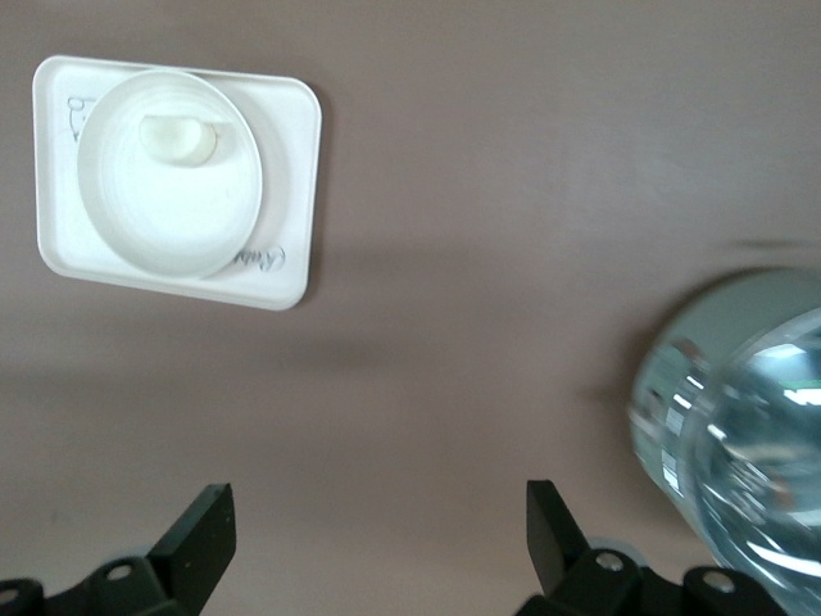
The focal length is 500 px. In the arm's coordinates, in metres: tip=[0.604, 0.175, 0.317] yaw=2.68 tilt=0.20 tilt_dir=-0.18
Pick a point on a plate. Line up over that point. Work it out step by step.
Plate: pixel (177, 221)
Going straight down, the gripper lands at: (464, 313)
Offset right in the image ≈ -0.292 m
Offset up in the image ≈ 0.094 m
Image right, in the arm's axes = (cos(yaw), sin(yaw)) = (cos(2.68), sin(2.68)) = (-0.895, 0.445)
Image up, in the arm's axes = (-sin(yaw), cos(yaw)) = (-0.445, -0.895)
Move = offset right × image right + offset up × image up = -0.292 × (-0.895, 0.445) + 0.094 × (-0.445, -0.895) = (0.220, -0.214) m
New position = tip + move = (0.604, 0.175) + (0.220, -0.214) = (0.824, -0.039) m
Distance to move = √(0.220² + (-0.214)²) = 0.307 m
Lined up before moving (within 0.02 m)? 0.307 ≥ 0.02, so no
